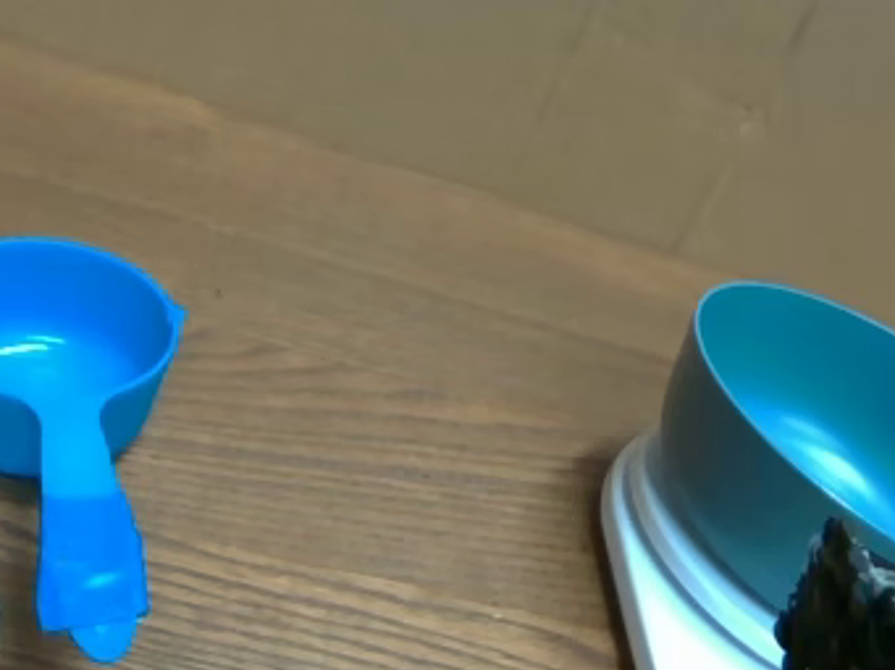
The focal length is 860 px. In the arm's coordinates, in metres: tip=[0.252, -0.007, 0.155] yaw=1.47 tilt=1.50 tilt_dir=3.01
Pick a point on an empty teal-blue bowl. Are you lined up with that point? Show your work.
Empty teal-blue bowl: pixel (891, 453)
Where the gripper would land if lowered vertically: below the picture
Gap right in the picture ≈ 0.278 m
Gap up in the picture ≈ 0.230 m
Picture right, in the arm's axes = (cos(yaw), sin(yaw)) = (cos(1.47), sin(1.47)) = (0.101, 0.995)
Picture up, in the arm's axes = (-sin(yaw), cos(yaw)) = (-0.995, 0.101)
Move = gap right × picture right + gap up × picture up = 0.278 × (0.101, 0.995) + 0.230 × (-0.995, 0.101) = (-0.201, 0.300) m
Goal = tip + move = (0.252, -0.007) + (-0.201, 0.300) = (0.051, 0.293) m
Distance to move = √((-0.201)² + 0.300²) = 0.361 m
Lined up (within 0.02 m)? 0.361 ≥ 0.02, so no
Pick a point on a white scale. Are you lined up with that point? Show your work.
White scale: pixel (699, 621)
Where the gripper would land if lowered vertically: below the picture
Gap right in the picture ≈ 0.170 m
Gap up in the picture ≈ 0.140 m
Picture right, in the arm's axes = (cos(yaw), sin(yaw)) = (cos(1.47), sin(1.47)) = (0.101, 0.995)
Picture up, in the arm's axes = (-sin(yaw), cos(yaw)) = (-0.995, 0.101)
Move = gap right × picture right + gap up × picture up = 0.170 × (0.101, 0.995) + 0.140 × (-0.995, 0.101) = (-0.122, 0.183) m
Goal = tip + move = (0.252, -0.007) + (-0.122, 0.183) = (0.130, 0.176) m
Distance to move = √((-0.122)² + 0.183²) = 0.220 m
Lined up (within 0.02 m)? 0.220 ≥ 0.02, so no
